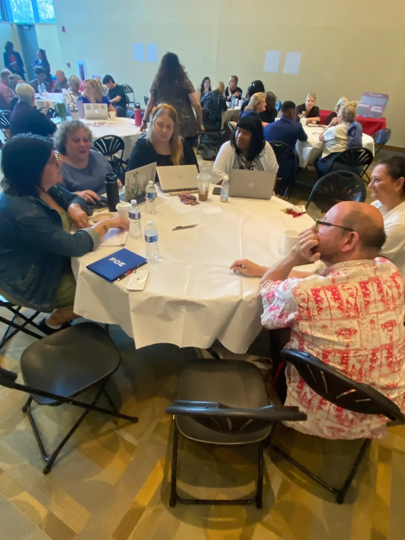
Operator: Which object, the black travel mug @ (x=111, y=191) or the plastic water bottle @ (x=151, y=241), has the longer longest side?
Robot: the black travel mug
Operator: How wide do my fingers need to spread to hold the black shoe @ (x=49, y=329) in feet?
Robot: 0.3 ft
Operator: Need the silver laptop @ (x=251, y=184)'s length. I need it in feet.
Robot: 1.0 ft
Operator: Set the gripper width for the black travel mug @ (x=111, y=191): how wide is it in feet?
Robot: 0.2 ft
Operator: Can I get the width of the plastic water bottle @ (x=151, y=241) in feet?
Robot: 0.2 ft
Operator: What length does the black eyeglasses @ (x=330, y=224) have in feet?
Robot: 0.5 ft
Operator: I need the actual distance from the black travel mug @ (x=111, y=191) to the blue folder @ (x=116, y=264), not the on-screen one. I need it in feet.
Robot: 2.1 ft
